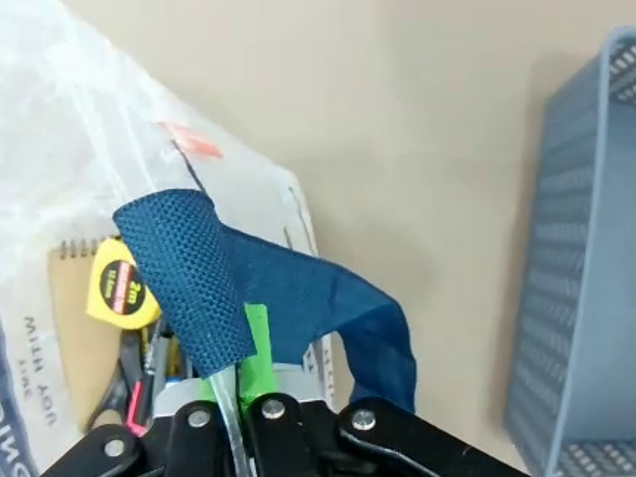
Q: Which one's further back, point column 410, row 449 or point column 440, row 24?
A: point column 440, row 24
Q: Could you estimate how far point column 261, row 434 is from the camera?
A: 9.8 cm
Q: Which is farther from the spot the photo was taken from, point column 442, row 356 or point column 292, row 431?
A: point column 442, row 356
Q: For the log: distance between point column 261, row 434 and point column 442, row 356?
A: 25.9 cm
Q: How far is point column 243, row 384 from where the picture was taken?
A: 12.0 cm
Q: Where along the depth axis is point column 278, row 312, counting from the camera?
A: 14.8 cm
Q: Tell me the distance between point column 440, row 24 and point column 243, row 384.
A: 27.4 cm
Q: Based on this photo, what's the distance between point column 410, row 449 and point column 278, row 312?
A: 6.1 cm
